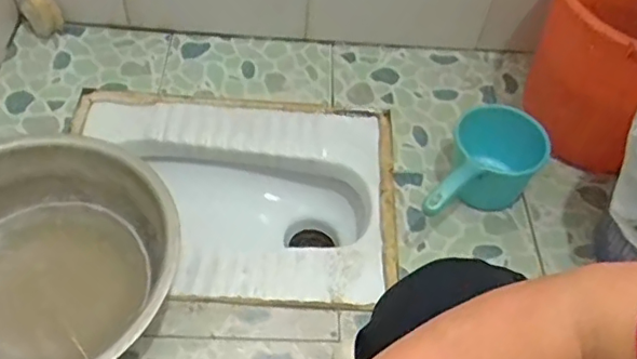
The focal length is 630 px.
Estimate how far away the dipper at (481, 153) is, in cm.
91.7
